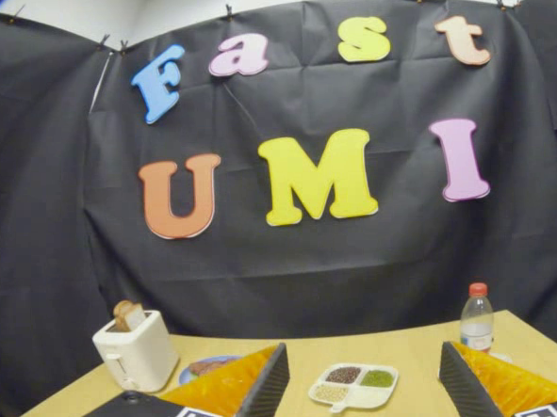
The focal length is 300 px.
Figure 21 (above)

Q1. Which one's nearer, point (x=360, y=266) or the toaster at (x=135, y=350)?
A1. the toaster at (x=135, y=350)

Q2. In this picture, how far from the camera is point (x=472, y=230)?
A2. about 79.2 cm

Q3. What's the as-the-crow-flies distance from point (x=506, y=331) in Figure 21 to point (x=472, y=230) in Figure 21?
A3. about 38.9 cm

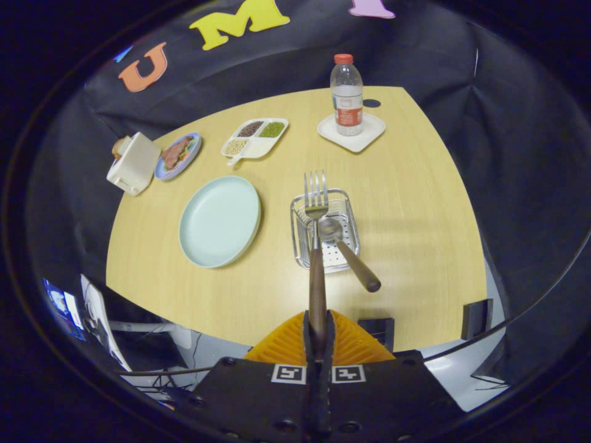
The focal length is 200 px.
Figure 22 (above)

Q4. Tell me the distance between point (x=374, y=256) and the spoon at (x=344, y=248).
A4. about 10.2 cm

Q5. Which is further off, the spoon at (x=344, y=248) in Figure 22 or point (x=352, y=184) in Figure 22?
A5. point (x=352, y=184) in Figure 22

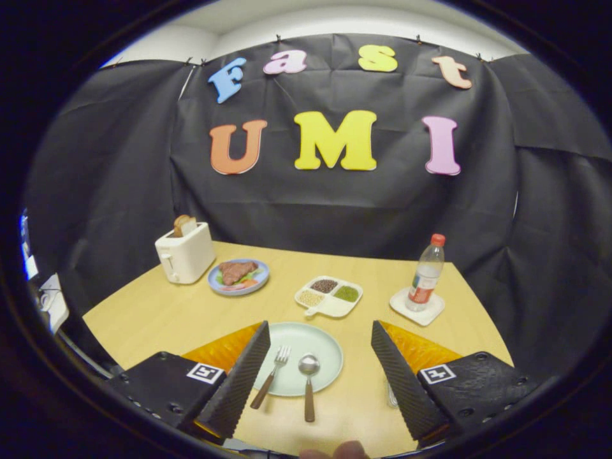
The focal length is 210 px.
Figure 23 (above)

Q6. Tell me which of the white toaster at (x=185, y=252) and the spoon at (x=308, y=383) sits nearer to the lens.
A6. the spoon

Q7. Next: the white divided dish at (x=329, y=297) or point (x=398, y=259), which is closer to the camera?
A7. the white divided dish at (x=329, y=297)

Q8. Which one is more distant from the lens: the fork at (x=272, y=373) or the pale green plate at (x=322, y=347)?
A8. the pale green plate

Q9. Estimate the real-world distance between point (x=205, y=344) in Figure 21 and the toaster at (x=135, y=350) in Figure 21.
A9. about 34.3 cm

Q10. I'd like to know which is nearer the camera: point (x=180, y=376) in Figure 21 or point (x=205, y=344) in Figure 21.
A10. point (x=180, y=376) in Figure 21

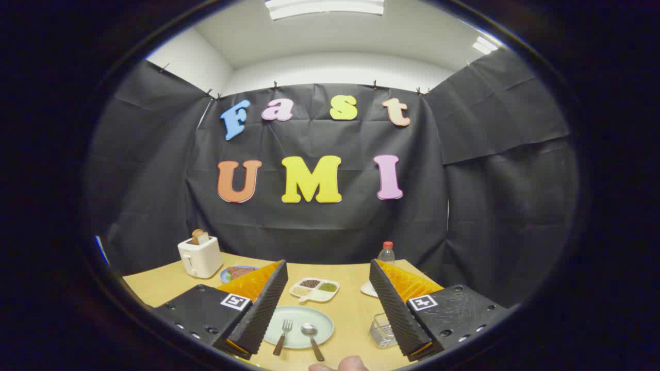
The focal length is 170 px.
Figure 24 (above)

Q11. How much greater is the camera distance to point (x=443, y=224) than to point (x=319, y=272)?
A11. about 16.6 cm

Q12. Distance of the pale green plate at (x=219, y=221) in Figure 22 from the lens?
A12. about 39.4 cm

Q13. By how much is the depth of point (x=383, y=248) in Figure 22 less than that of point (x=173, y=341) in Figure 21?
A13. 55.0 cm

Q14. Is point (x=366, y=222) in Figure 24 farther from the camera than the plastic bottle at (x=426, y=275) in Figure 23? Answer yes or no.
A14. yes

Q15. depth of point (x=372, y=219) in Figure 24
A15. about 91.4 cm

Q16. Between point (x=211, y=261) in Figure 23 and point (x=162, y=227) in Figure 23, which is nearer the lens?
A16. point (x=211, y=261) in Figure 23

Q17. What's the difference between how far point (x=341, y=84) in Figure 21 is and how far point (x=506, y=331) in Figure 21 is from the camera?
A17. about 33.8 cm

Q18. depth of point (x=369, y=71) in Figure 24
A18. about 99.3 cm

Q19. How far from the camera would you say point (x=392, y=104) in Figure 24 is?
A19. about 94.8 cm

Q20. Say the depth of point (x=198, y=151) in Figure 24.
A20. about 86.6 cm

